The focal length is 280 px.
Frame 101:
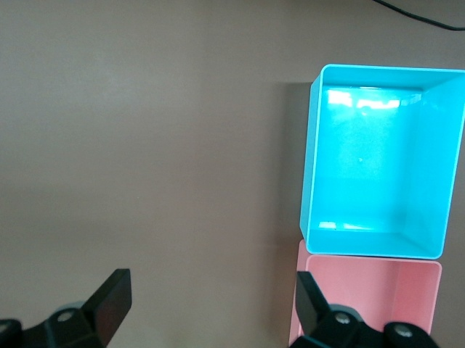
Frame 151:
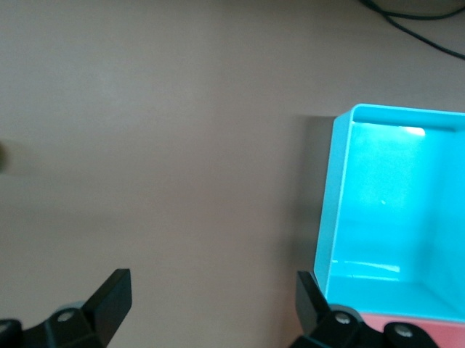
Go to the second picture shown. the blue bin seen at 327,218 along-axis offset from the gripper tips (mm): 308
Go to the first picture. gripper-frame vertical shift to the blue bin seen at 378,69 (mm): 195 up
